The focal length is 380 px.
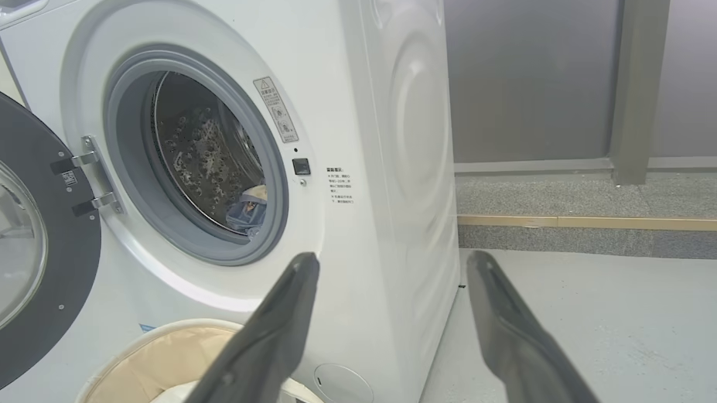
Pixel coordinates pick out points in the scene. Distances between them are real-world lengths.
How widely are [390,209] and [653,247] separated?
2.726 feet

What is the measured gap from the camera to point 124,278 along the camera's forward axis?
76.6 centimetres

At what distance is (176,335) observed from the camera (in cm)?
69.1

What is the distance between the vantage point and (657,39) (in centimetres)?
92.9

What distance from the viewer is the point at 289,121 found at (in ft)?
1.567

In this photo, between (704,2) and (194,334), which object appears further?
(704,2)

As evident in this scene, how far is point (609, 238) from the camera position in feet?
3.114

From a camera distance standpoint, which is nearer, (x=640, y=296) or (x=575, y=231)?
(x=640, y=296)

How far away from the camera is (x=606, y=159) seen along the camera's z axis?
3.729 ft

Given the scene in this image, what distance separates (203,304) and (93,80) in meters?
0.390

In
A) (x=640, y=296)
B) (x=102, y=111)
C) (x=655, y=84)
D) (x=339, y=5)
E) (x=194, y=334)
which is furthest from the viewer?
(x=655, y=84)

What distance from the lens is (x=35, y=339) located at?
0.593 m

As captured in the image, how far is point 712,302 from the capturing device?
2.458ft

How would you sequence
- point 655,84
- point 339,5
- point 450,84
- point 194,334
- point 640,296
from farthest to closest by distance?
point 450,84, point 655,84, point 640,296, point 194,334, point 339,5

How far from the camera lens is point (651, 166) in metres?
1.095

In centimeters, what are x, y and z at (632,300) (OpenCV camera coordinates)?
(62.5, 22.7, 80.5)

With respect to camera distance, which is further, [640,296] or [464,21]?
[464,21]

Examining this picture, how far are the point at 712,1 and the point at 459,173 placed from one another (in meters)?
0.835

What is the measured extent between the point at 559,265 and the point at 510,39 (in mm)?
677

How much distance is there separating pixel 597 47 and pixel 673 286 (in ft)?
2.236

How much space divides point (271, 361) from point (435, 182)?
651 mm

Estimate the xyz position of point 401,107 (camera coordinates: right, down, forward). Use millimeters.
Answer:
(63, -134, 545)

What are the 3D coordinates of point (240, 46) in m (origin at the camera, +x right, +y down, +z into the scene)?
(-0.136, -0.181, 0.459)
